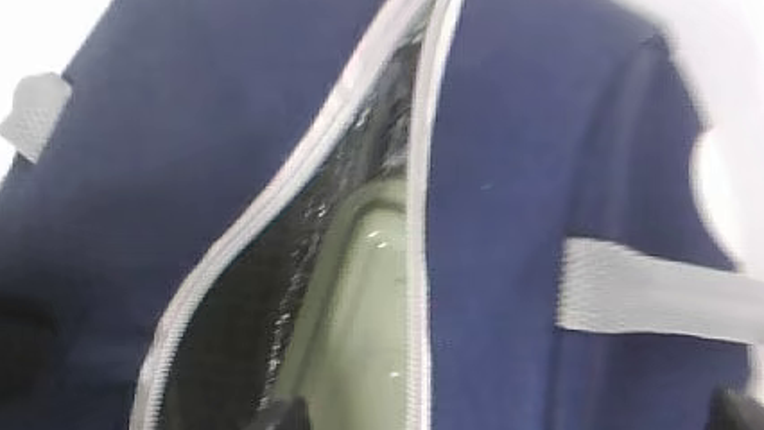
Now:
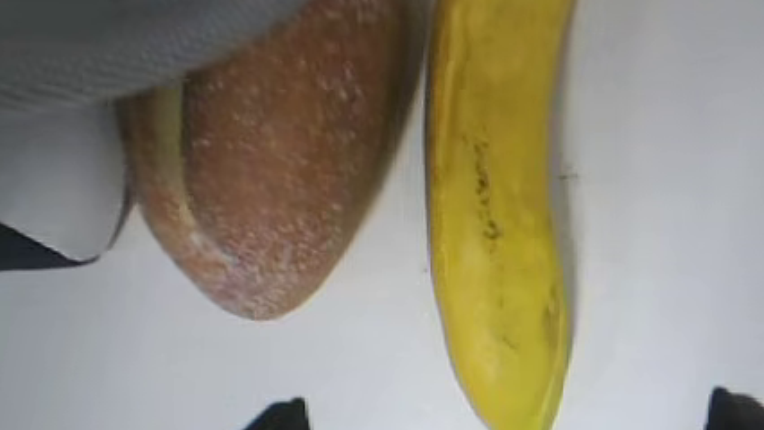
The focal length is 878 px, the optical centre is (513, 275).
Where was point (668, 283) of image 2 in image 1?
out of view
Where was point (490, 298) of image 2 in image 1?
out of view
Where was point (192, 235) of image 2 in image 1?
out of view
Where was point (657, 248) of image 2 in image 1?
out of view
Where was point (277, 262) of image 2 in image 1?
out of view
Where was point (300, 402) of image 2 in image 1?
on the gripper
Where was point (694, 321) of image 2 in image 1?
out of view
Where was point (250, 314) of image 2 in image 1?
out of view
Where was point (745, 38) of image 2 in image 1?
out of view
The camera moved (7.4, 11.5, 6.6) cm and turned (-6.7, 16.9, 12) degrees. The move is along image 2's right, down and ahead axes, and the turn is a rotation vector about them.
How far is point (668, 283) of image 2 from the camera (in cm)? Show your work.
Same point in image 1: out of view, so can't triangulate
Estimated depth ≈ 25.9 cm
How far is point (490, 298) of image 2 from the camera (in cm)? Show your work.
Same point in image 1: out of view, so can't triangulate
Estimated depth ≈ 22.9 cm
